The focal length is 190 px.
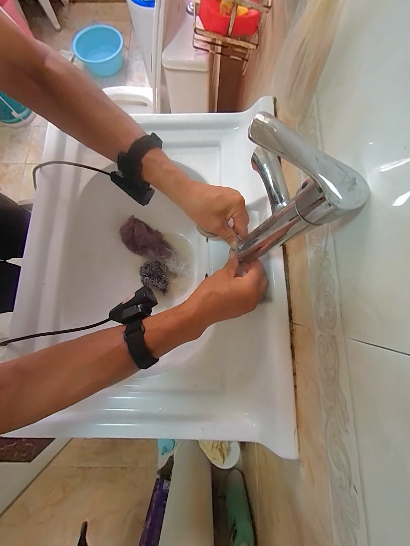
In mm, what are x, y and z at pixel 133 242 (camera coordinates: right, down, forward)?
(-186, -84, 489)

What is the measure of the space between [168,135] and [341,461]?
0.578m

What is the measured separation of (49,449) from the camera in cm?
84.4

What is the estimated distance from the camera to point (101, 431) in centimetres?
31.1

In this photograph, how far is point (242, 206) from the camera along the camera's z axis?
0.302m

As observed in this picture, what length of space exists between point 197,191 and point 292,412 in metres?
0.354

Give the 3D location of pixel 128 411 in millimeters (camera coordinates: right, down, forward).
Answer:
(-124, 223, 323)

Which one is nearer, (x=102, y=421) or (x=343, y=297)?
(x=343, y=297)

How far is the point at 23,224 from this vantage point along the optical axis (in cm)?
52.5

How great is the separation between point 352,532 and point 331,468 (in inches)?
1.55

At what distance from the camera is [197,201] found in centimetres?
28.4

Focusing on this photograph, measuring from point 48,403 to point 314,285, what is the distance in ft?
1.108

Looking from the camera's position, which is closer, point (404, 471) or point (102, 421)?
point (404, 471)

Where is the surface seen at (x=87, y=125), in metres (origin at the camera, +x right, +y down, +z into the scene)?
(-0.161, -0.203, 0.248)

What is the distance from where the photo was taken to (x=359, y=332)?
0.566 feet

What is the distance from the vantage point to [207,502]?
0.537 meters

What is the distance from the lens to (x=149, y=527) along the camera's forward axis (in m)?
0.564

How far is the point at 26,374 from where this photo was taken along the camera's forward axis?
229 mm

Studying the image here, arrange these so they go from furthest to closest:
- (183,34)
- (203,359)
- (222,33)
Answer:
(183,34) → (222,33) → (203,359)

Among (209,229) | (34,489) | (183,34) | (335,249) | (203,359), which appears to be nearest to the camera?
(335,249)

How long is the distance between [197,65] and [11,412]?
0.773 metres

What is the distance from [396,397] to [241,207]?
26.3 centimetres

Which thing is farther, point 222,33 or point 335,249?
point 222,33
